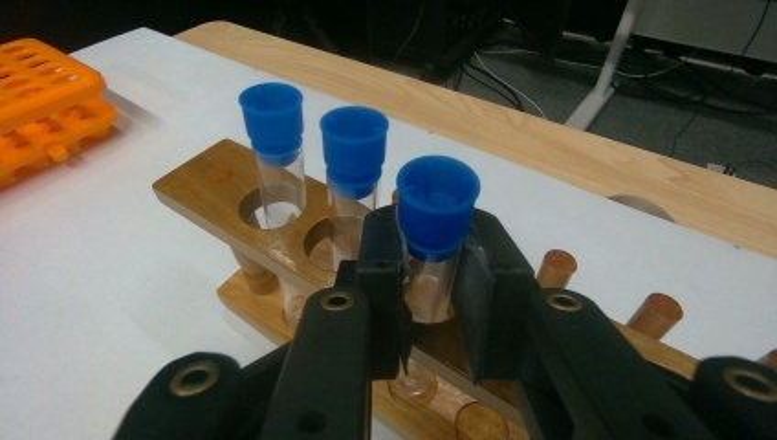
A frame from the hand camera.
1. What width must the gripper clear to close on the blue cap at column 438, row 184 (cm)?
Looks like 1.3 centimetres.
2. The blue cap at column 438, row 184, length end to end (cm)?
About 1.9 centimetres, I think.
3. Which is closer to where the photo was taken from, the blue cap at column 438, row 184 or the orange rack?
The nearer one is the blue cap.
